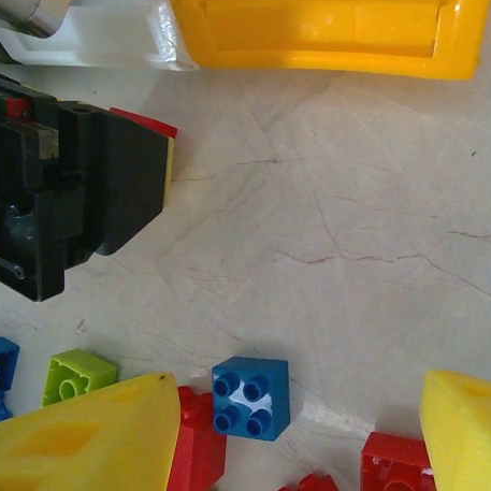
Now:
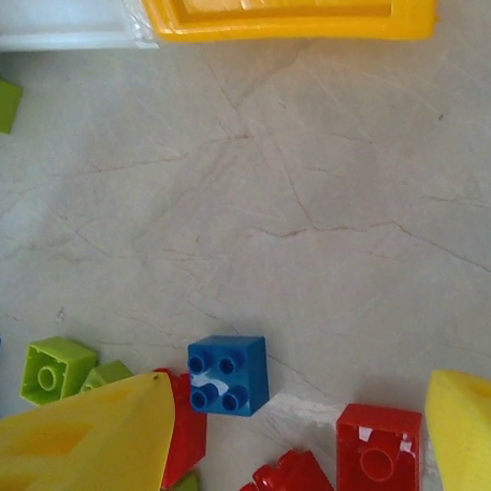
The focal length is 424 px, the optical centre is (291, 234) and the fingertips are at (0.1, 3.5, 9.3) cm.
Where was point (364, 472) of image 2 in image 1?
out of view
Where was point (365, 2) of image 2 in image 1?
[407, 43]
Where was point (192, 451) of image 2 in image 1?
[212, 471]
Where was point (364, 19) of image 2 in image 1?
[405, 59]
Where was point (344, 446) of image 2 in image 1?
[367, 476]
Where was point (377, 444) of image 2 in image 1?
[401, 477]
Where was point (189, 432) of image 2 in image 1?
[210, 452]
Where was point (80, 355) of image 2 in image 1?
[101, 369]
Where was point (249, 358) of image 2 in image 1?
[273, 382]
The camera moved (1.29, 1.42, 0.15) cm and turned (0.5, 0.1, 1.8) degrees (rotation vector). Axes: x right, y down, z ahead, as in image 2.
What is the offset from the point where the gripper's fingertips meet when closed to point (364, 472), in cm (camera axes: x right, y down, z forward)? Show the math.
Match in image 1: out of view, so can't triangulate
Estimated depth ~ 16.3 cm
Right of the camera = (x - centre x) * depth / focal length = (364 - 291) * 16.3 / 424 = 2.8 cm
Down from the camera = (y - centre y) * depth / focal length = (472 - 234) * 16.3 / 424 = 9.1 cm
Offset = (right, down, depth) - fingertips = (2.8, 9.1, 16.3) - (0.1, 3.5, 9.3) = (2.7, 5.6, 7.0) cm
Between the fingers? no
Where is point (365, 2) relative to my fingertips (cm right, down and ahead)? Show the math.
Match in image 1: (407, 43)
Lens distortion: small
Corrected for the turn = (407, 43) rotated by (-0.5, -0.1, -1.8) degrees = (400, 44)
Parallax in y = 44 - 2 = 42 px
Pixels from centre = 44 - 234 = -190 px
Depth = (focal length * move down - pixels from centre * move ahead) / parallax = (424 * 1.42 - (-190) * 0.15) / 42 = (602.08 - (-28.5)) / 42 = 630.58 / 42 = 15.0 cm
Right of the camera = (x - centre x) * depth / focal length = (365 - 291) * 15.0 / 424 = 2.6 cm
Down from the camera = (y - centre y) * depth / focal length = (2 - 234) * 15.0 / 424 = -8.2 cm
Offset = (right, down, depth) - fingertips = (2.6, -8.2, 15.0) - (0.1, 3.5, 9.3) = (2.5, -11.7, 5.7) cm
Between the fingers? no
